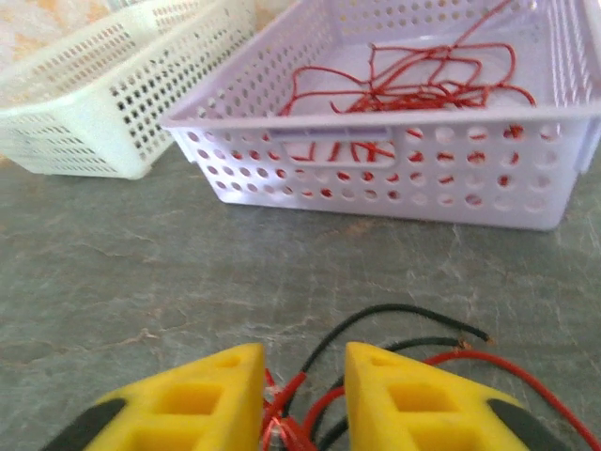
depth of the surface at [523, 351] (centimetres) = 16.4
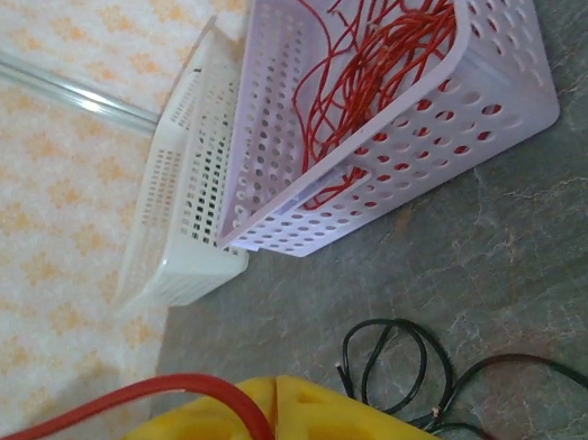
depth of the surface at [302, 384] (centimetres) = 8.4
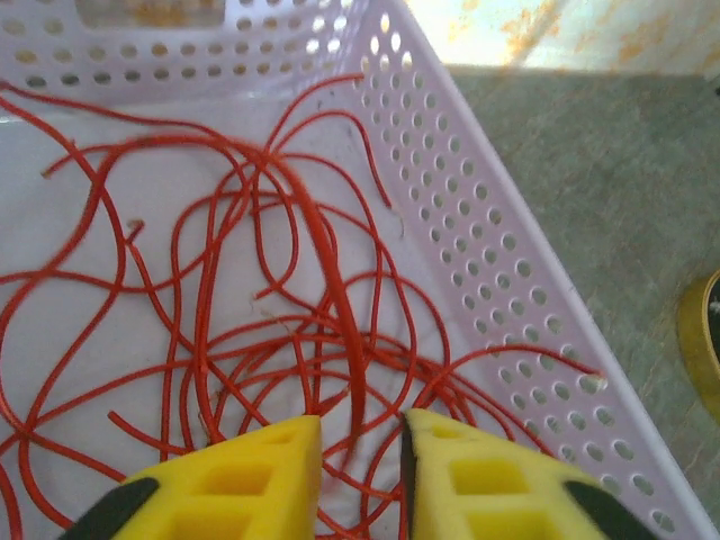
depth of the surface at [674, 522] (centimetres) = 17.6
